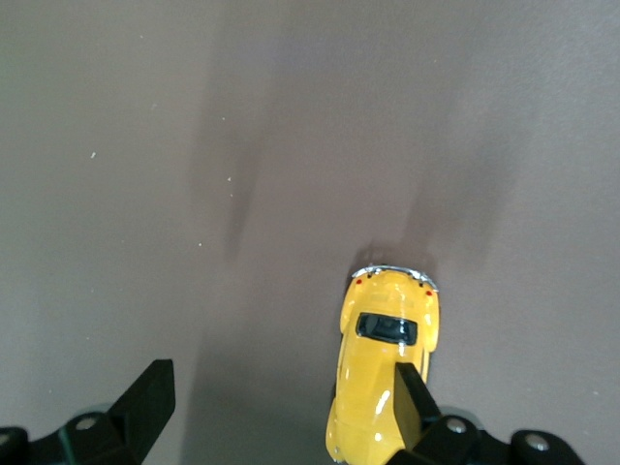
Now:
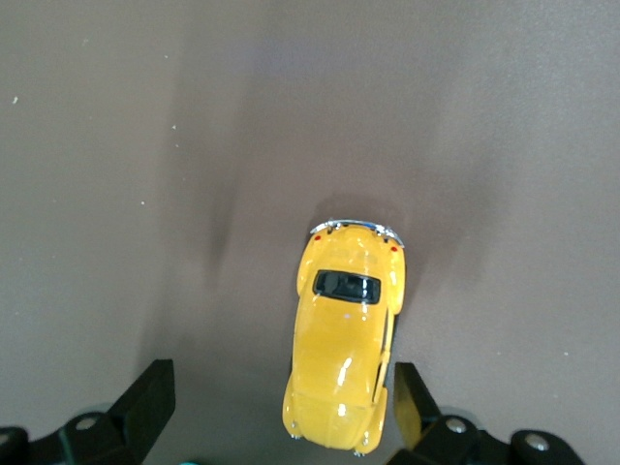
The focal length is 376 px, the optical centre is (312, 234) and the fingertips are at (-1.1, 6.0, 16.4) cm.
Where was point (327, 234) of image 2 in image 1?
[368, 279]
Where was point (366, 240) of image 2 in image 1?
[403, 285]
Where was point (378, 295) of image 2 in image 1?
[414, 337]
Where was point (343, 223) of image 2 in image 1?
[382, 268]
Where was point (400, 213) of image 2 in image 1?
[433, 259]
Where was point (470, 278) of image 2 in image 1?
[499, 318]
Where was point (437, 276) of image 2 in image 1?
[468, 315]
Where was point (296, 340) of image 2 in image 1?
[339, 373]
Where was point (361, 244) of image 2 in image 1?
[398, 289]
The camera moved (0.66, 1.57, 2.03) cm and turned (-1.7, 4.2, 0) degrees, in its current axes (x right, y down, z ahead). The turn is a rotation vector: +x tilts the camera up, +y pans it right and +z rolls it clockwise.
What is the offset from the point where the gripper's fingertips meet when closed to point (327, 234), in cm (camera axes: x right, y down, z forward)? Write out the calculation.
Same point in image 1: (368, 279)
Lens distortion: small
With the camera's turn undone = (368, 279) rotated by (1.7, -4.2, 0) degrees = (340, 267)
Disparity in y = 267 − 234 = 33 px
Pixels from centre = 267 − 234 = 33 px
Depth = (focal length × move down − pixels from centre × move ahead) / disparity = (376 × 1.57 − 33 × 2.03) / 33 = (590.32 − 66.99) / 33 = 523.33 / 33 = 15.9 cm
Right of the camera = (x − centre x) × depth / focal length = (327 − 312) × 15.9 / 376 = 0.6 cm
Down from the camera = (y − centre y) × depth / focal length = (234 − 234) × 15.9 / 376 = 0.0 cm
From the fingertips = (right, down, depth) − fingertips = (0.6, 0.0, 15.9) − (-1.1, 6.0, 16.4) = (1.7, -6.0, -0.5) cm
Between the fingers? no
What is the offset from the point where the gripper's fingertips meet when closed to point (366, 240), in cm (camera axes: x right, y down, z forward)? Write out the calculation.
Same point in image 1: (403, 285)
Lens distortion: small
With the camera's turn undone = (403, 285) rotated by (1.7, -4.2, 0) degrees = (374, 273)
Disparity in y = 273 − 240 = 33 px
Pixels from centre = 273 − 234 = 39 px
Depth = (focal length × move down − pixels from centre × move ahead) / disparity = (376 × 1.57 − 39 × 2.03) / 33 = (590.32 − 79.17) / 33 = 511.15 / 33 = 15.5 cm
Right of the camera = (x − centre x) × depth / focal length = (366 − 312) × 15.5 / 376 = 2.2 cm
Down from the camera = (y − centre y) × depth / focal length = (240 − 234) × 15.5 / 376 = 0.2 cm
From the fingertips = (right, down, depth) − fingertips = (2.2, 0.2, 15.5) − (-1.1, 6.0, 16.4) = (3.3, -5.8, -0.9) cm
Between the fingers? no
